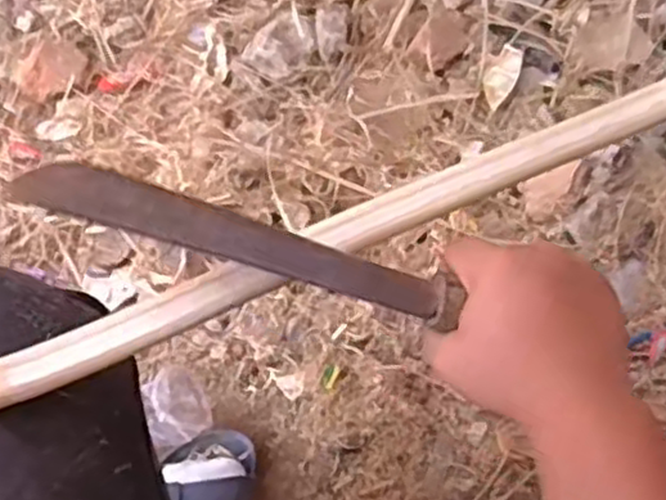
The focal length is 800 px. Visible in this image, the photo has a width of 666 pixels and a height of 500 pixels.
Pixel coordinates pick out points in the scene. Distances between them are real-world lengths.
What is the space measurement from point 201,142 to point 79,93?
16.4cm

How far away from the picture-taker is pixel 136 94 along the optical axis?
944 mm

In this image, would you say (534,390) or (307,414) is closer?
(534,390)

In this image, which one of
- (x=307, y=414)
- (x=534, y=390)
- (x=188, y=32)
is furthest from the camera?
(x=188, y=32)

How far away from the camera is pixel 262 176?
0.849 meters

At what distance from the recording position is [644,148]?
87.0 cm

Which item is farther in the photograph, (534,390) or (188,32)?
(188,32)

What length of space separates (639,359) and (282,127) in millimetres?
452

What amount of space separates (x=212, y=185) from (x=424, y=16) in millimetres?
327

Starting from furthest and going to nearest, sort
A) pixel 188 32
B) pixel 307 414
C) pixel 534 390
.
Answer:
pixel 188 32, pixel 307 414, pixel 534 390

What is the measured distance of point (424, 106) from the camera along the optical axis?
2.974ft

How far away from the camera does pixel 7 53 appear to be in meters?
0.986

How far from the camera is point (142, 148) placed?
89.0cm

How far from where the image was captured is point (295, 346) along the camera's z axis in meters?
0.814

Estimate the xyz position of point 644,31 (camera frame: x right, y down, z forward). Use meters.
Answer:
(0.355, -0.243, 0.933)

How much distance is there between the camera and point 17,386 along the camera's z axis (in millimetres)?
398

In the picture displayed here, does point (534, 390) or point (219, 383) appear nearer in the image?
point (534, 390)

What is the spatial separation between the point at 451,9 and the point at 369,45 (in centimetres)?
10.7

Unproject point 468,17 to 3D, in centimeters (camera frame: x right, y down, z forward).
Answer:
(15.9, -26.3, 96.4)

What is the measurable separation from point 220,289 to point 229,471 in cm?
39.0

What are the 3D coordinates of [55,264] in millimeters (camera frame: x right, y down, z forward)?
(-298, 20, 887)

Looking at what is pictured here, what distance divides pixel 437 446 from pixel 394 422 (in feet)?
0.177

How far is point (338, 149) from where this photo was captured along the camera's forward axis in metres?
0.867
